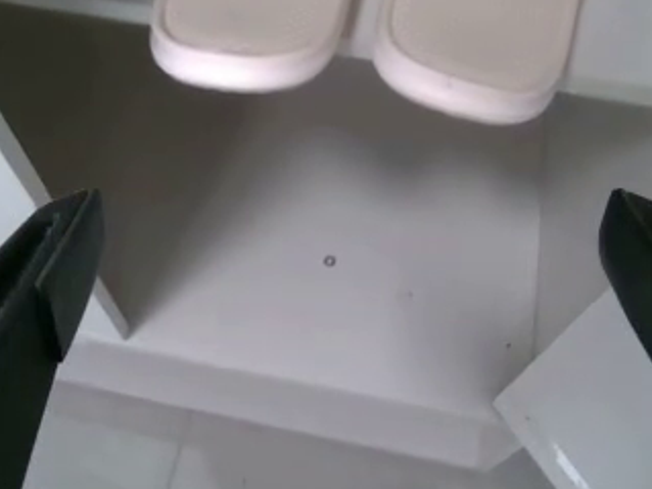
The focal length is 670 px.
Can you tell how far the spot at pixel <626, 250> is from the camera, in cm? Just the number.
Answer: 11.8
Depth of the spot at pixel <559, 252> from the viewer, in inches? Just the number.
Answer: 16.1
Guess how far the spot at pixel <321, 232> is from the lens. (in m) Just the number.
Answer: 0.450
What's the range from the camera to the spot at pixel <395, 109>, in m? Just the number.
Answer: 0.489
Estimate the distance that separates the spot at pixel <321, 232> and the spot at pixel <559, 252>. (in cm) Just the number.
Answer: 15.1
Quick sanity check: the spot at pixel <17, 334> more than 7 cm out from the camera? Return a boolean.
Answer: True
